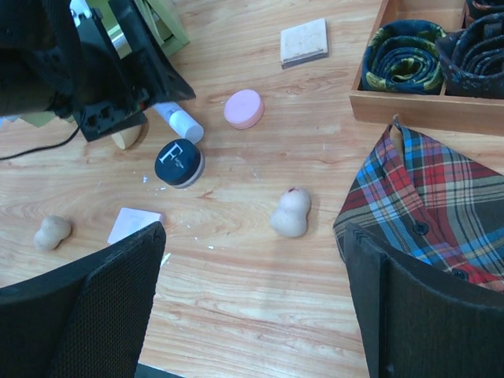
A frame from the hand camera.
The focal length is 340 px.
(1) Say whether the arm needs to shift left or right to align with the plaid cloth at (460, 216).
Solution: Right.
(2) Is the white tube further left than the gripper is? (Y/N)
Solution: Y.
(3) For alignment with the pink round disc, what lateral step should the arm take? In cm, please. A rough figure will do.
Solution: 3 cm to the left.
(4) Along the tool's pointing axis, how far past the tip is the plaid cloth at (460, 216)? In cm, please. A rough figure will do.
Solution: 9 cm.
